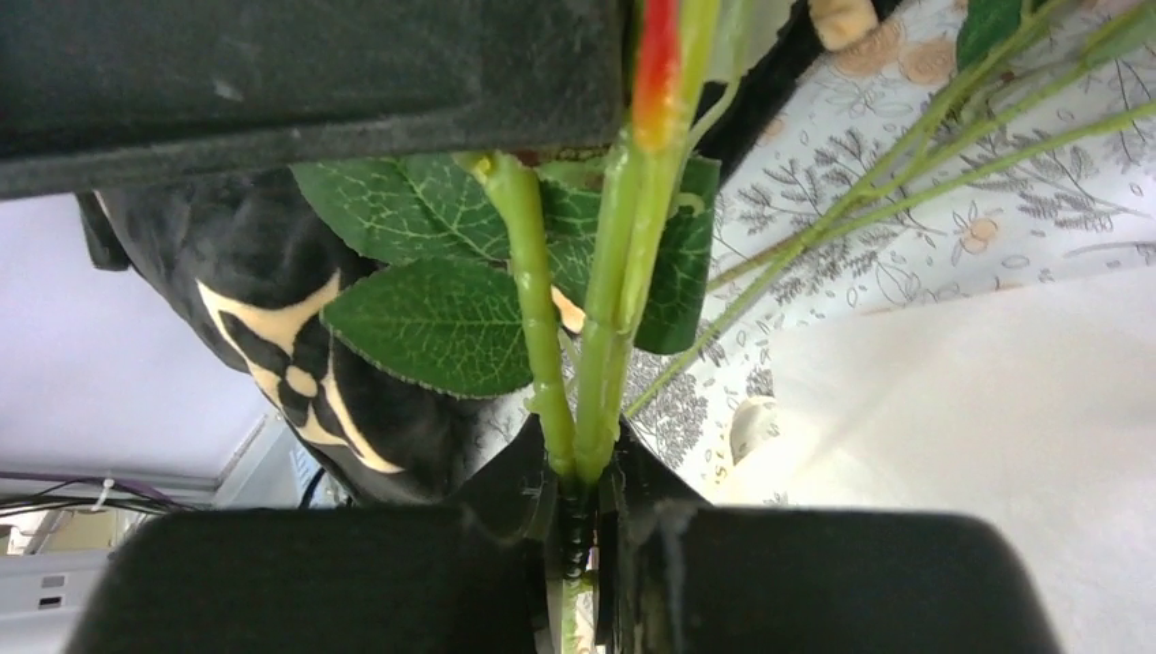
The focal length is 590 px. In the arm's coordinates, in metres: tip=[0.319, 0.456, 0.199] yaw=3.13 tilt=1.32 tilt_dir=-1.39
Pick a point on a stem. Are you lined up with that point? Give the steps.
Stem: pixel (507, 180)
Going straight down, the gripper lands at: (580, 406)
Gap right in the picture ~ 0.040 m (as if seen from straight overhead; perspective puts the point's pixel left of the landing spot)
Gap up in the picture ~ 0.011 m
Picture right, in the arm's axes = (cos(yaw), sin(yaw)) = (cos(3.13), sin(3.13)) = (-1.000, 0.012)
Picture up, in the arm's axes = (-sin(yaw), cos(yaw)) = (-0.012, -1.000)
Move = gap right * picture right + gap up * picture up = 0.040 * (-1.000, 0.012) + 0.011 * (-0.012, -1.000) = (-0.040, -0.011) m
New position = tip + move = (0.319, 0.456) + (-0.040, -0.011) = (0.279, 0.445) m
Distance to move = sqrt((-0.040)**2 + (-0.011)**2) = 0.041 m
Lined up (within 0.02 m)? 0.041 >= 0.02, so no
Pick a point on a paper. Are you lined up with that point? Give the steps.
Paper: pixel (969, 405)
Going straight down, the gripper lands at: (580, 406)
Gap right in the picture ~ 0.072 m
Gap up in the picture ~ 0.024 m
Picture right, in the arm's axes = (cos(yaw), sin(yaw)) = (cos(3.13), sin(3.13)) = (-1.000, 0.012)
Picture up, in the arm's axes = (-sin(yaw), cos(yaw)) = (-0.012, -1.000)
Move = gap right * picture right + gap up * picture up = 0.072 * (-1.000, 0.012) + 0.024 * (-0.012, -1.000) = (-0.072, -0.023) m
New position = tip + move = (0.319, 0.456) + (-0.072, -0.023) = (0.247, 0.433) m
Distance to move = sqrt((-0.072)**2 + (-0.023)**2) = 0.076 m
Lined up (within 0.02 m)? 0.076 >= 0.02, so no
